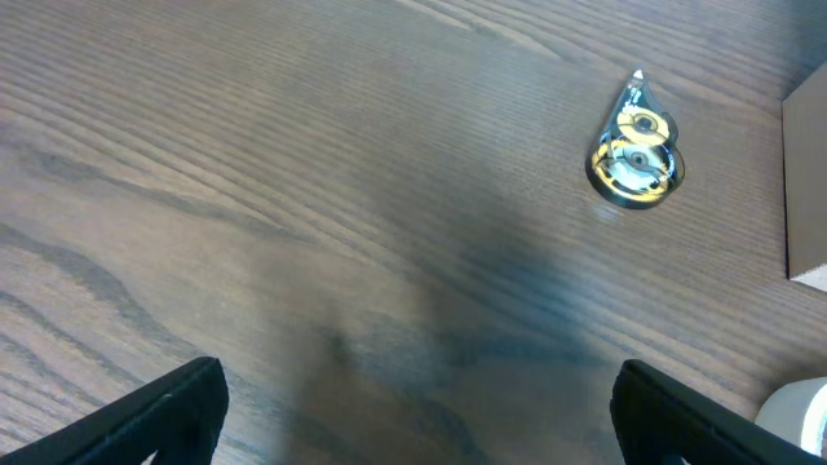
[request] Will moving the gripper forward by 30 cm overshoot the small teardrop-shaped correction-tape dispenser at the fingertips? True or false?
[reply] true
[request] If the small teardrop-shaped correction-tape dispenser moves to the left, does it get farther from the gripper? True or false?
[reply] false
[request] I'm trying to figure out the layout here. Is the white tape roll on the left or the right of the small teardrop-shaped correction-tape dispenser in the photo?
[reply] right
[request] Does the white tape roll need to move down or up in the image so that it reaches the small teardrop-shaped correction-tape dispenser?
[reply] up
